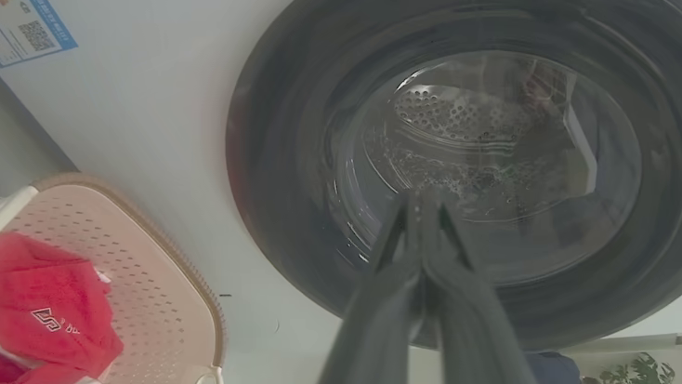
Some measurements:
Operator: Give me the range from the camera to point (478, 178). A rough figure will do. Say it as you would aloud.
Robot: forty-eight centimetres
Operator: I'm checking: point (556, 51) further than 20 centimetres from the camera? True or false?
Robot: true
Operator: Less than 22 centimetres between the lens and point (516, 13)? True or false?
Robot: false
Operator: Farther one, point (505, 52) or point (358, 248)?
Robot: point (358, 248)
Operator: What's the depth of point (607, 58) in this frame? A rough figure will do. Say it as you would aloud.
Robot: thirty-two centimetres
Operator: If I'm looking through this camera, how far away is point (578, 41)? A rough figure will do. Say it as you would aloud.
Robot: thirty-one centimetres
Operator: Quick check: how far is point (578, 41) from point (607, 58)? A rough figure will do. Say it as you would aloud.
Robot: three centimetres
